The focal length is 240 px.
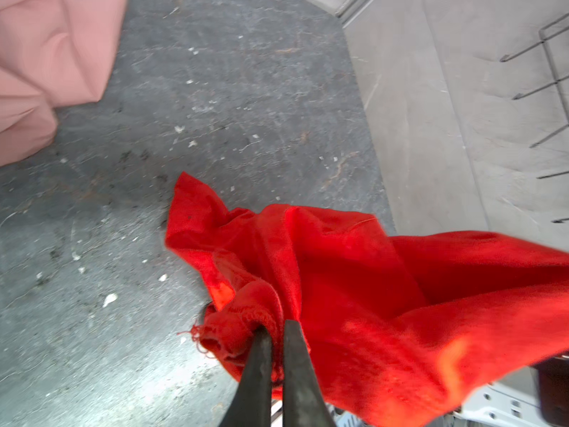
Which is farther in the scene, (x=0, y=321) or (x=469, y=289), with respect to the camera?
(x=0, y=321)

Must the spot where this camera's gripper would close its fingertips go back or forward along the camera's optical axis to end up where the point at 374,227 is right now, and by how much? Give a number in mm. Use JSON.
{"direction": "forward", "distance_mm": 59}

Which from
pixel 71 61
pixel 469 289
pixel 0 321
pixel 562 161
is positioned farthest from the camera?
pixel 562 161

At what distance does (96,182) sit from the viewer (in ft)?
0.830

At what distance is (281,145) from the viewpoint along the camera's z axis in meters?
0.435

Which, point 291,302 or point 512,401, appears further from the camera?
point 512,401

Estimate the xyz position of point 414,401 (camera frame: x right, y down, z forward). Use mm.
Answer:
(55, 74, 106)

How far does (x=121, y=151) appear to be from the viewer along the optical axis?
27.2 centimetres

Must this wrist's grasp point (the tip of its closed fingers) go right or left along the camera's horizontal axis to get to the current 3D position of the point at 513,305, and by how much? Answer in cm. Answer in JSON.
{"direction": "right", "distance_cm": 10.1}

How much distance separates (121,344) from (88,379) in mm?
33

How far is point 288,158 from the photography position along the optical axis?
441 millimetres

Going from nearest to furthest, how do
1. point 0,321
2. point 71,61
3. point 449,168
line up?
1. point 0,321
2. point 71,61
3. point 449,168

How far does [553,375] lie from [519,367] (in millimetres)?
69

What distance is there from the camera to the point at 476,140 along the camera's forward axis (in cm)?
53.6

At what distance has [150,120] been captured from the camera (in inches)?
11.71

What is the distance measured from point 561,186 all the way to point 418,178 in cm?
24.9

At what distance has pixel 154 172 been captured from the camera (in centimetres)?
29.1

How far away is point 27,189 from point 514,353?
36.3cm

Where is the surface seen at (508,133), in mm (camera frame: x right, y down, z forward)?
(460, -154, 495)

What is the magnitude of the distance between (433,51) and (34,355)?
82.6 cm

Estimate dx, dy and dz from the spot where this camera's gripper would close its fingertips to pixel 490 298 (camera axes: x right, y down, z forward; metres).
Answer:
(0.096, -0.011, 0.015)

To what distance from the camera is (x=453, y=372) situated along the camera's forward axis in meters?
0.104

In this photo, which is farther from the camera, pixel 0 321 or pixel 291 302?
pixel 0 321

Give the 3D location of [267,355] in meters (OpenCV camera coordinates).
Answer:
(-0.005, 0.041, 0.077)

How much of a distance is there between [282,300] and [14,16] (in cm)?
31.1

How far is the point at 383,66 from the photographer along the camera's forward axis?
653 millimetres

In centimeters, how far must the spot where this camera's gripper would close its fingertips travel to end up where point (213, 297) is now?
21.4
